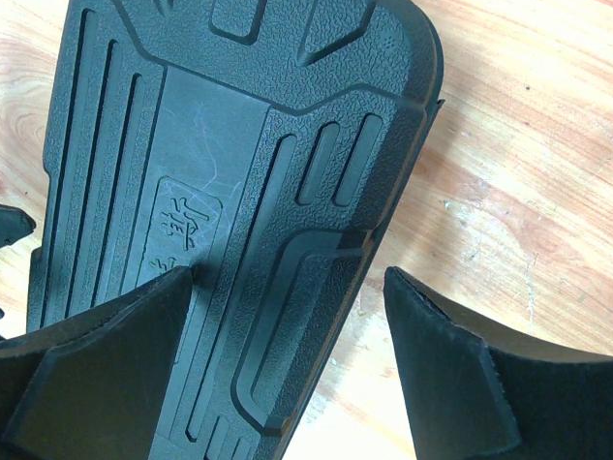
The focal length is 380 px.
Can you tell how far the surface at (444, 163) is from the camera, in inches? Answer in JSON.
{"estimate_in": 7.0}
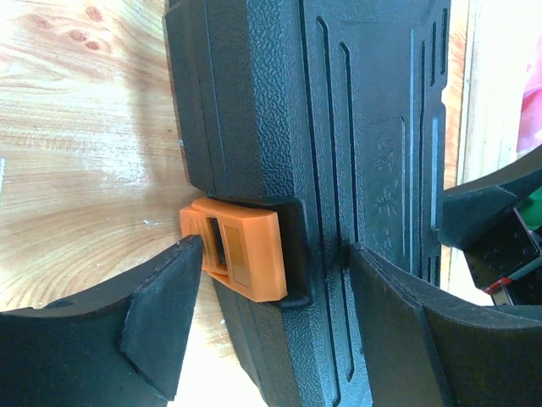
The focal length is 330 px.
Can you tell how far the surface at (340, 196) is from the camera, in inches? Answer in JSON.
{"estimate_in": 5.3}
